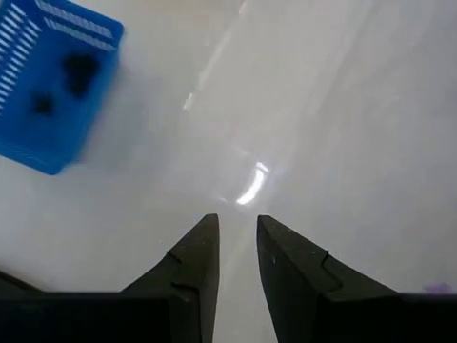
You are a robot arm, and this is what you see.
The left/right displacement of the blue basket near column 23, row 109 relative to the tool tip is 20.8 cm left.
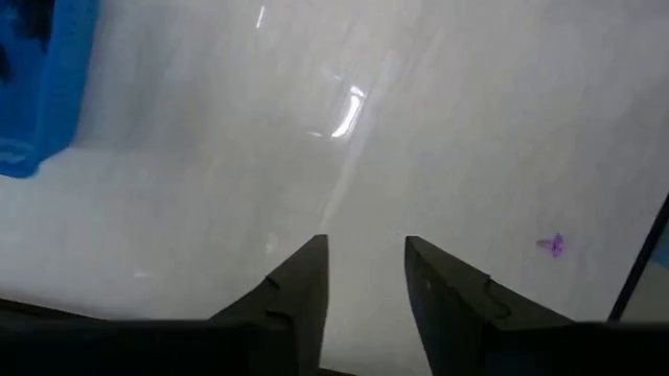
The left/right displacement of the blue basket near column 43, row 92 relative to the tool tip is 17.9 cm left.
